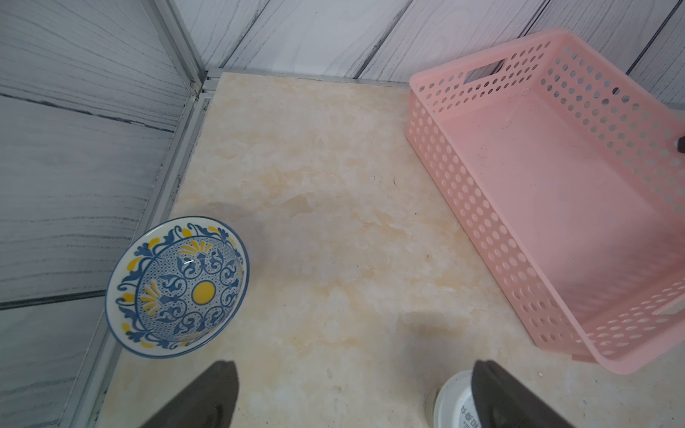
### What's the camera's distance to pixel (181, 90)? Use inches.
16.7

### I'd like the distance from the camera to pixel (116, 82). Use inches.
13.1

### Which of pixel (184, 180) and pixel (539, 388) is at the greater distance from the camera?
pixel (184, 180)

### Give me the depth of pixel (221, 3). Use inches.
14.6

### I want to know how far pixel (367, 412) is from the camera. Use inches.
9.1

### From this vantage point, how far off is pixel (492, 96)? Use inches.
15.8

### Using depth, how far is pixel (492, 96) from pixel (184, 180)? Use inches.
18.3

